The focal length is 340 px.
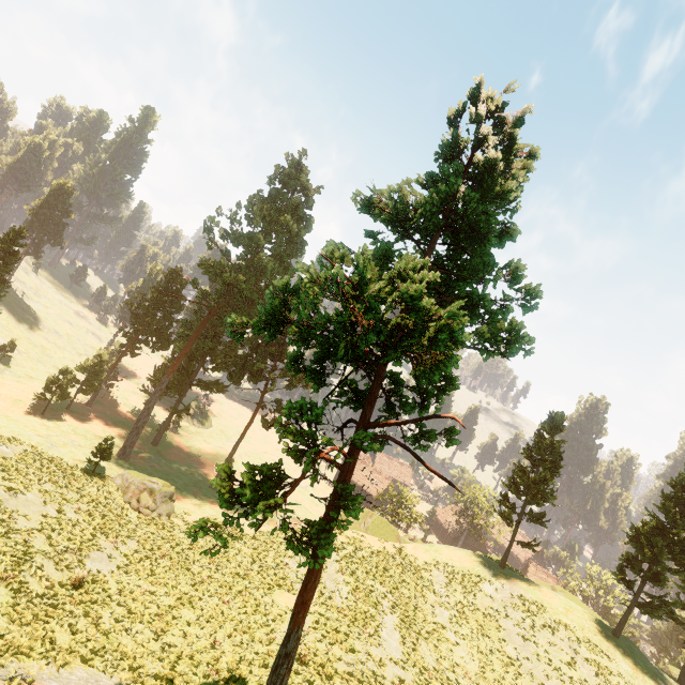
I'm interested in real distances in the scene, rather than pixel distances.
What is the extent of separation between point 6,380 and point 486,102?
57761 millimetres

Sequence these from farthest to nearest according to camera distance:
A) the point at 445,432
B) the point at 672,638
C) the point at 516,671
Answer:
the point at 672,638 → the point at 516,671 → the point at 445,432

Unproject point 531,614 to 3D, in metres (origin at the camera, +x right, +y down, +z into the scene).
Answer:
(15.39, 22.19, 27.91)

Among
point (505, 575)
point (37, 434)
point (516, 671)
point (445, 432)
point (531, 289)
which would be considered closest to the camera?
point (531, 289)

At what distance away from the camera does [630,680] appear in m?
24.5

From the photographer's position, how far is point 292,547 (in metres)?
8.53

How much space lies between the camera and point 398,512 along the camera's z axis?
52625mm

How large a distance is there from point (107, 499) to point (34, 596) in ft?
54.3

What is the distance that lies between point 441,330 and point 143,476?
3441 centimetres

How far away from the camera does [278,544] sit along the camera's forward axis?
97.4 feet

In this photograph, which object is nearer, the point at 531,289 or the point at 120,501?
the point at 531,289

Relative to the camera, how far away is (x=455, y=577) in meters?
31.1

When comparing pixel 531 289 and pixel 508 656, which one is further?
pixel 508 656

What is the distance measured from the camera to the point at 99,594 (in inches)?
648

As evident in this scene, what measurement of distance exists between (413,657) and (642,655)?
23204 mm

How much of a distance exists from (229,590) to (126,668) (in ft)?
33.2

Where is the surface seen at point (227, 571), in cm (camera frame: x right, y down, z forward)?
(-825, 1639, 2456)

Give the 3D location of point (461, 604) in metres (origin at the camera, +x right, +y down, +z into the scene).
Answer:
(9.98, 21.88, 28.64)

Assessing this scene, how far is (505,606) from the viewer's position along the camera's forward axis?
28.6 m

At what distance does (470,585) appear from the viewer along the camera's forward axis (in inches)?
1192

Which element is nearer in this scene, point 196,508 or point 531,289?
point 531,289

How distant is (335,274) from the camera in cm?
797

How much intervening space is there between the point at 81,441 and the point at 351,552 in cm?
3254
